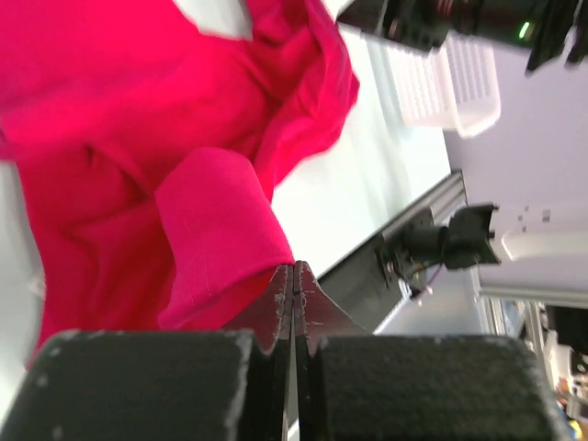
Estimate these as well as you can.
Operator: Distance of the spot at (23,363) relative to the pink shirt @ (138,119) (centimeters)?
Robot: 19.3 centimeters
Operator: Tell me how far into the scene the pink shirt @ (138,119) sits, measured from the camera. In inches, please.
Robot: 11.4 inches
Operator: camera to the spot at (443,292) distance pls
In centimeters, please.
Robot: 72.0 centimeters
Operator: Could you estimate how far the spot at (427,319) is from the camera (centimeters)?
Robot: 66.3 centimeters
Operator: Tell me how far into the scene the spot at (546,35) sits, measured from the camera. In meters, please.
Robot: 0.269 meters
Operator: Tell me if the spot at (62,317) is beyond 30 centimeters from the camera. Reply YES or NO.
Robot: NO
